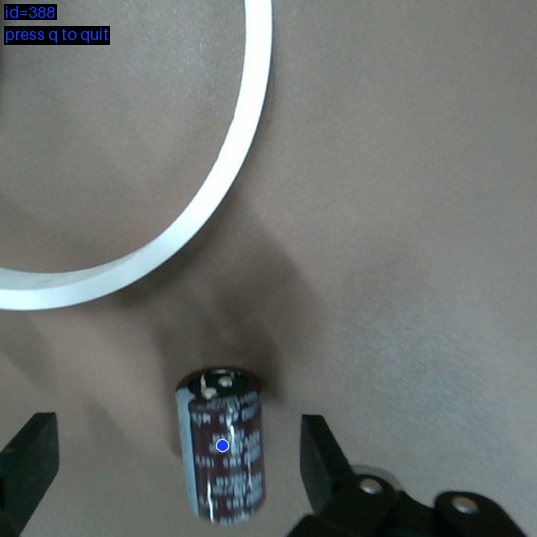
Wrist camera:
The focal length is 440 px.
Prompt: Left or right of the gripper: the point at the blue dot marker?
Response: Right.

